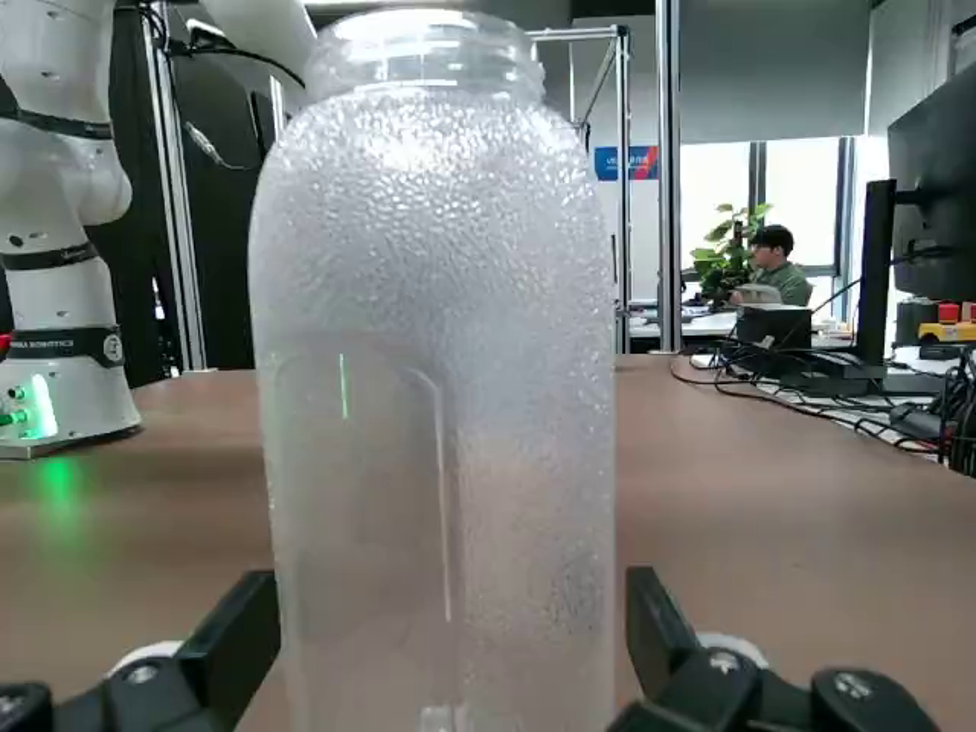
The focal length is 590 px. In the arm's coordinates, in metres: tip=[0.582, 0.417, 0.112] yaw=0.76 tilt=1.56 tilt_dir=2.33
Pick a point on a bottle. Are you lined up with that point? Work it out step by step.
Bottle: pixel (432, 267)
Going straight down, the gripper lands: below the image
Error right in the image ≈ -0.001 m
Error up in the image ≈ -0.033 m (as if seen from straight overhead; perspective puts the point's pixel above the landing spot)
Image right, in the arm's axes = (cos(yaw), sin(yaw)) = (cos(0.76), sin(0.76)) = (0.725, 0.689)
Image up, in the arm's axes = (-sin(yaw), cos(yaw)) = (-0.689, 0.725)
Move = error right * image right + error up * image up = -0.001 * (0.725, 0.689) + (-0.033) * (-0.689, 0.725) = (0.022, -0.025) m
Target = tip + move = (0.582, 0.417) + (0.022, -0.025) = (0.604, 0.392) m
Length of the move = sqrt(0.022^2 + (-0.025)^2) = 0.033 m
Lined up (within 0.02 m)? 0.033 >= 0.02, so no
